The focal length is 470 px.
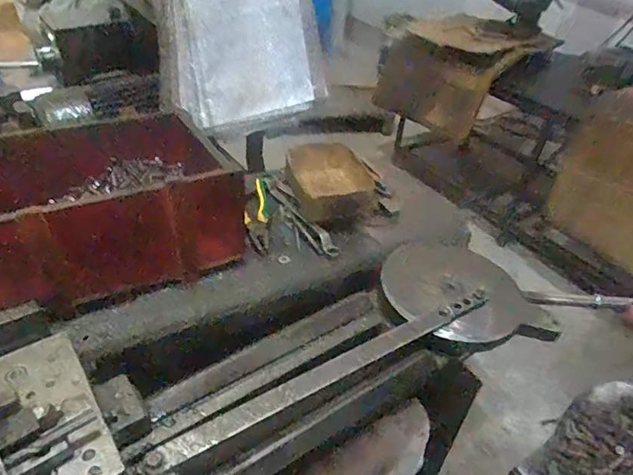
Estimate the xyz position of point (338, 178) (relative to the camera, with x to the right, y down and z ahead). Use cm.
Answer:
(4.1, -11.3, 92.7)

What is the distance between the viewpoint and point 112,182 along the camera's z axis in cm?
74.8

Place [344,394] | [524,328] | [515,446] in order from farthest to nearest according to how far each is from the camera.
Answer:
[515,446], [524,328], [344,394]

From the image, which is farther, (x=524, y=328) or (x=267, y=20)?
(x=267, y=20)

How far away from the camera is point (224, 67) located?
0.868 m

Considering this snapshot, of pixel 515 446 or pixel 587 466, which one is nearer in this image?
pixel 587 466

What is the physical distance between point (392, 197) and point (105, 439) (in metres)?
0.673

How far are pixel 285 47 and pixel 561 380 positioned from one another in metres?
1.281

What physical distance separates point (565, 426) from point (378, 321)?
318 millimetres

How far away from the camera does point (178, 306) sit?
0.659 metres

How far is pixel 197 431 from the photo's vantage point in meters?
0.453

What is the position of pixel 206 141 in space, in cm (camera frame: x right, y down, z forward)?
(-20.4, -17.6, 87.2)

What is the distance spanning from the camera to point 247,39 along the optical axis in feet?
2.865

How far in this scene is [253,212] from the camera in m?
0.818

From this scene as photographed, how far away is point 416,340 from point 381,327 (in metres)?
0.052

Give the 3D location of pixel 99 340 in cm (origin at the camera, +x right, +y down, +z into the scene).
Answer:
(-28.8, 13.7, 60.5)

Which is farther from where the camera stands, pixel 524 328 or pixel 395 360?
pixel 524 328

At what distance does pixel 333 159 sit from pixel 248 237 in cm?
27.5

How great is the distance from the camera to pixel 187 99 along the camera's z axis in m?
0.851

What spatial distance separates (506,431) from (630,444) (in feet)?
2.948

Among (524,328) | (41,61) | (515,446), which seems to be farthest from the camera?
(515,446)

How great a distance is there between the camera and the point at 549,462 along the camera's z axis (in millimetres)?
643

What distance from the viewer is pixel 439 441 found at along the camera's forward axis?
75.4 centimetres
